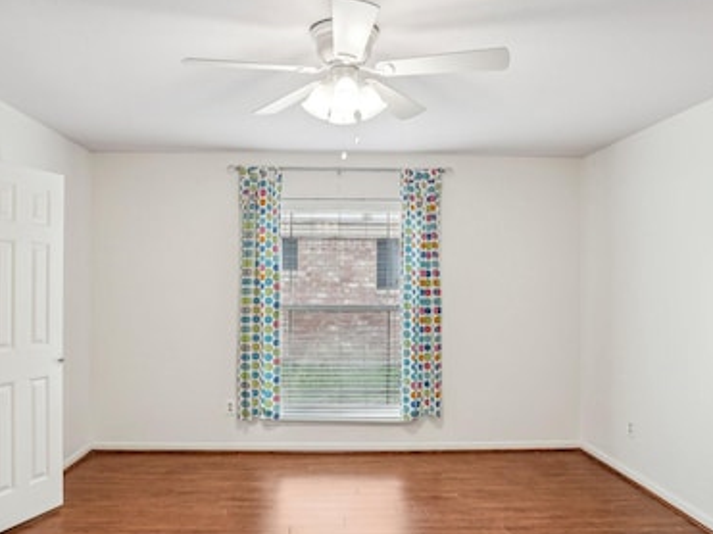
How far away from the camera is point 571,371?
4999 millimetres

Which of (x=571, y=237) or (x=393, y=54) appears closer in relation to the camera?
(x=393, y=54)

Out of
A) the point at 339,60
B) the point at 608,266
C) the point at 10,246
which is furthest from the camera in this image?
the point at 608,266

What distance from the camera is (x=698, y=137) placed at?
3529mm

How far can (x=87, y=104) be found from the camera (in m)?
3.51

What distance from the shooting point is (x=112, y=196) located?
482 cm

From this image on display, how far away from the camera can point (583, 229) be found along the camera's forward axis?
16.4ft

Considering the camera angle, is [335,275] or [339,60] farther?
[335,275]

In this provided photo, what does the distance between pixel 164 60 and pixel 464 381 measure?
3.38 meters

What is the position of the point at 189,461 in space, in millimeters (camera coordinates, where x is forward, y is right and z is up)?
(4556, -1301, -1516)

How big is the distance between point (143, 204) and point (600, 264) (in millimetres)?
3700

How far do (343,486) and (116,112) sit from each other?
2.85 meters

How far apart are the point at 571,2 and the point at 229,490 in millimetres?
3439

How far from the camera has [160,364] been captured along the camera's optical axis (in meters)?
4.80

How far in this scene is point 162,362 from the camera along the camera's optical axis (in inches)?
189

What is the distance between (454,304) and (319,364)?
4.00 ft

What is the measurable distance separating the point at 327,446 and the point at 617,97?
3.31 m

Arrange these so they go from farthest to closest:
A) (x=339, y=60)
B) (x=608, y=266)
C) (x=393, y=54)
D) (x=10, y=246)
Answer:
(x=608, y=266)
(x=10, y=246)
(x=393, y=54)
(x=339, y=60)

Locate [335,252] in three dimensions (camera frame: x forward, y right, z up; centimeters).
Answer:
(492, -18, 12)

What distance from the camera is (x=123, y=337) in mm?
4796

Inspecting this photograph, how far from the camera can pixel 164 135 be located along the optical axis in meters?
4.24

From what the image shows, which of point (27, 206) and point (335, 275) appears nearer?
point (27, 206)

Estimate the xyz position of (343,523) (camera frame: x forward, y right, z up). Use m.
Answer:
(3.41, -0.08, -1.49)
